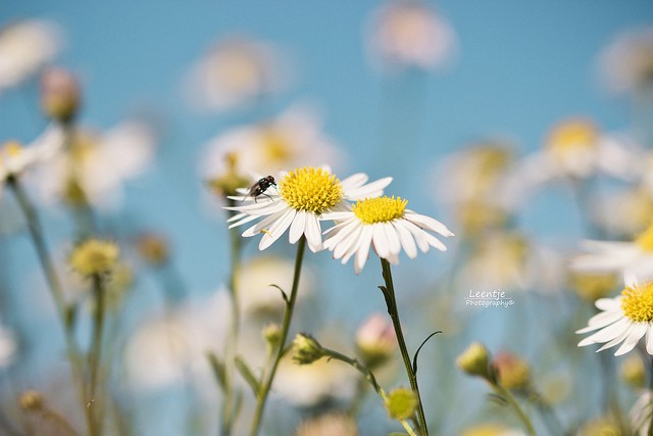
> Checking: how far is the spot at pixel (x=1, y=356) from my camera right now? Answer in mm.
Around 217 mm.
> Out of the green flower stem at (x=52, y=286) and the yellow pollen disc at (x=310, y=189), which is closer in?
The yellow pollen disc.
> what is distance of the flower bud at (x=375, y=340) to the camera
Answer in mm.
Around 203 mm.
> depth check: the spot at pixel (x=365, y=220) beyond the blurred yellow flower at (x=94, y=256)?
No.
